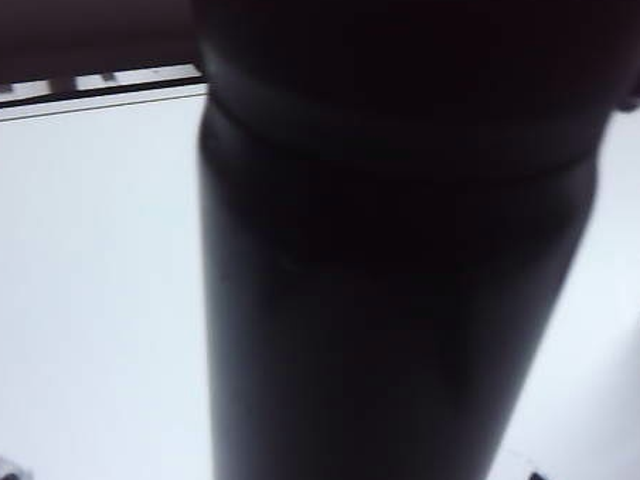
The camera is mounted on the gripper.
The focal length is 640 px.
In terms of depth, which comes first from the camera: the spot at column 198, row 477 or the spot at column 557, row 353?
The spot at column 198, row 477.
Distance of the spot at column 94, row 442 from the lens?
Roughly 23.8 cm.
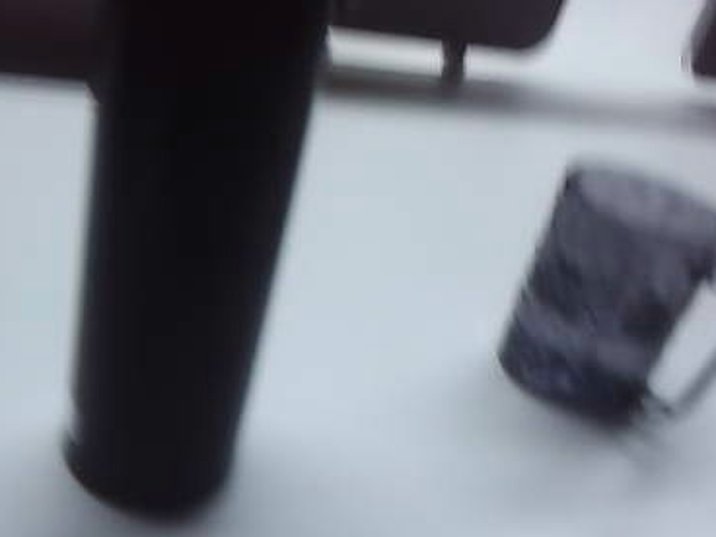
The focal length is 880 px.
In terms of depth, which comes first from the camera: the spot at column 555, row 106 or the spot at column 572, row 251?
The spot at column 572, row 251.
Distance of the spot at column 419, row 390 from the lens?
Roughly 40.6 cm.
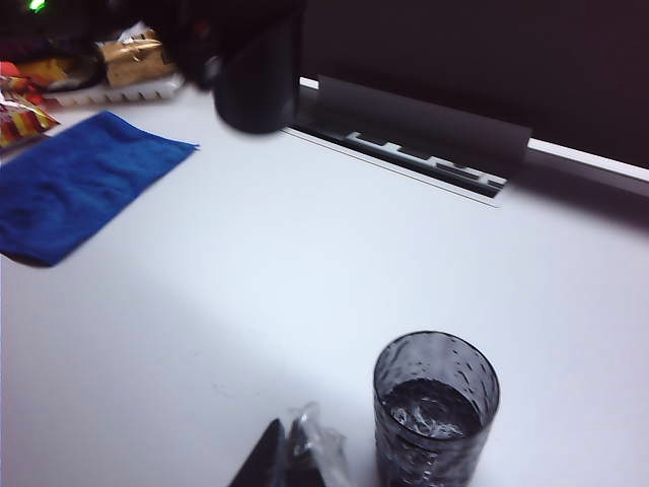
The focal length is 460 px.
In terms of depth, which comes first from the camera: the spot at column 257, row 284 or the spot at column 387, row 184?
The spot at column 257, row 284.
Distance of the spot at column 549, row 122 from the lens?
Roughly 61.1 cm.
